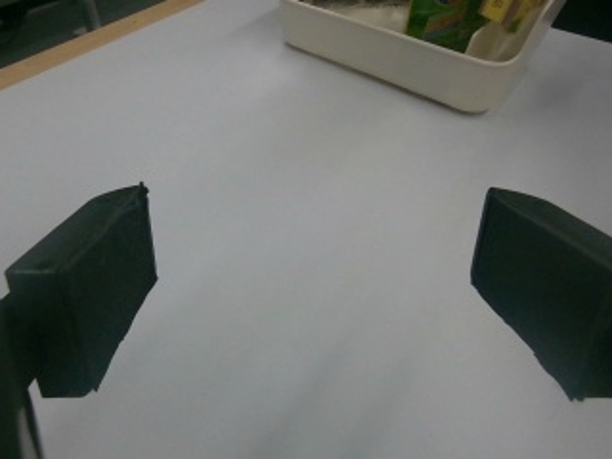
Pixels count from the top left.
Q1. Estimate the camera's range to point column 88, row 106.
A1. about 0.337 meters

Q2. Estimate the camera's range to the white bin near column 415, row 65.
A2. about 0.344 meters

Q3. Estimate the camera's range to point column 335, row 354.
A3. about 0.210 meters

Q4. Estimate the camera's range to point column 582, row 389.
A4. about 0.076 meters

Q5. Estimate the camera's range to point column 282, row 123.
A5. about 0.335 meters

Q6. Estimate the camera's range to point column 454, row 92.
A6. about 0.342 meters

